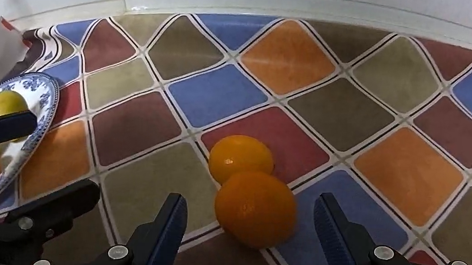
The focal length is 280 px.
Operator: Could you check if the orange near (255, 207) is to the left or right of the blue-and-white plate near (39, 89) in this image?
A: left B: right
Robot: B
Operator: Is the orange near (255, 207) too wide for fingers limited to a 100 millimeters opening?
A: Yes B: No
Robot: B
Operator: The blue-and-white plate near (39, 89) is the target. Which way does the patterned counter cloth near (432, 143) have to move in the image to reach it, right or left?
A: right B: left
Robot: B
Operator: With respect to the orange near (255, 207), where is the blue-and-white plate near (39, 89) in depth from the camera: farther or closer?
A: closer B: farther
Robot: B
